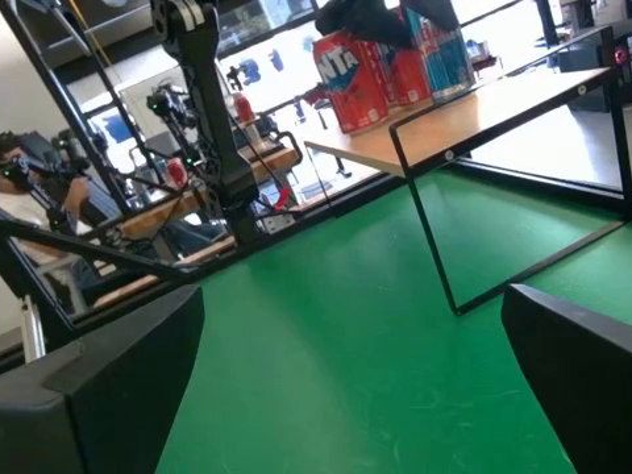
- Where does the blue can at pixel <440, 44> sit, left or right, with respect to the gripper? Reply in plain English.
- Compared with the jaws, the blue can at pixel <440, 44> is off to the right.
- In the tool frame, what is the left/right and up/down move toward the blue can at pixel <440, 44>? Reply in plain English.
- To center the blue can at pixel <440, 44> on the tool axis, the gripper moves 11.5 cm to the right and 9.1 cm up.
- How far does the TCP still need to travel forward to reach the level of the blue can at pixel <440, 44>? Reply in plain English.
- Measured along the approach axis, the fingertips are short of the blue can at pixel <440, 44> by 41.8 cm.
